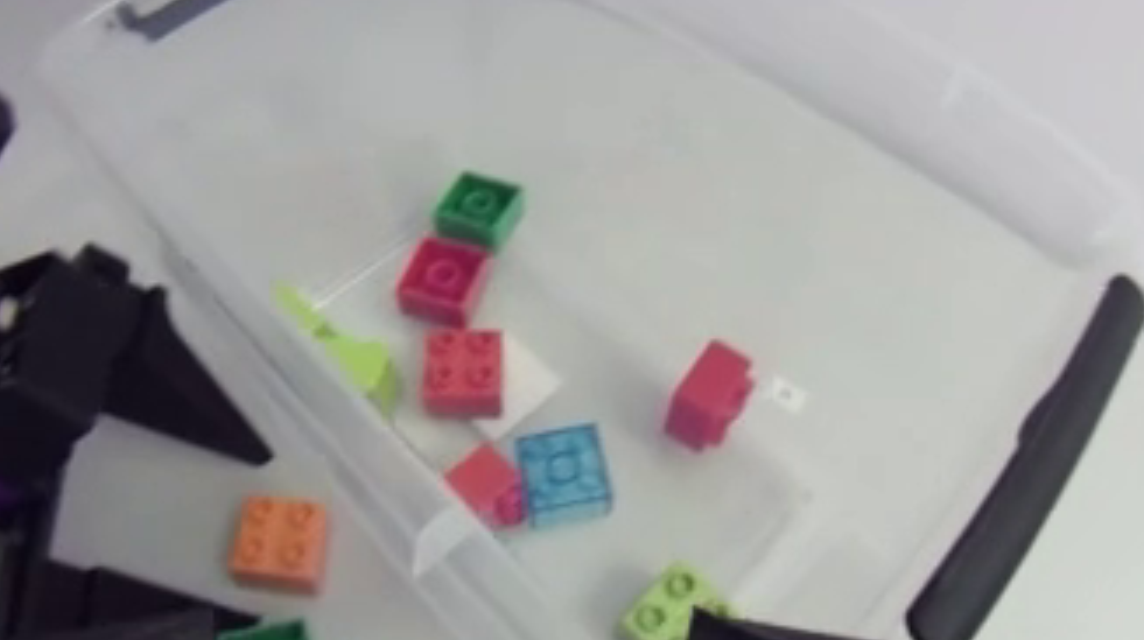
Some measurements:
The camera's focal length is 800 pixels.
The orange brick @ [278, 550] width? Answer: 3.2 centimetres.
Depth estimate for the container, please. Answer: 26.0 centimetres.
